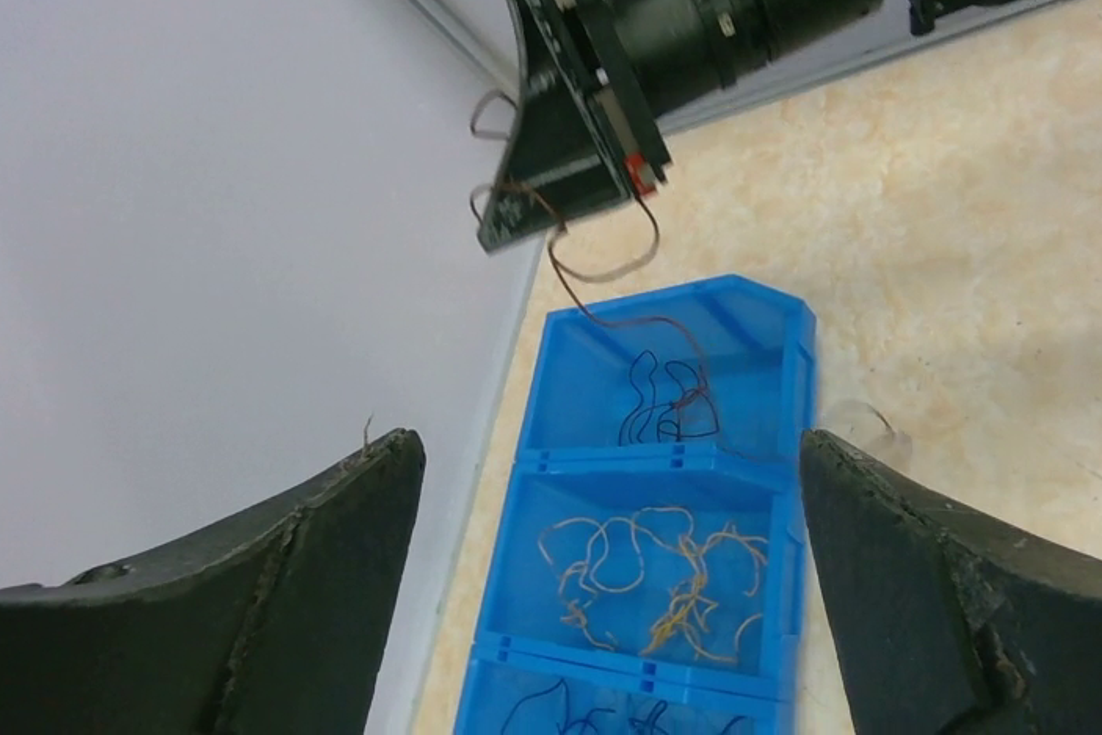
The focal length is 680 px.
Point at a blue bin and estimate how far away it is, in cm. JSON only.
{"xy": [618, 375], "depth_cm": 71.6}
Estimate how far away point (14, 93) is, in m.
0.52
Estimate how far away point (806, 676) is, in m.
0.49
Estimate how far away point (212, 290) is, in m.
0.62
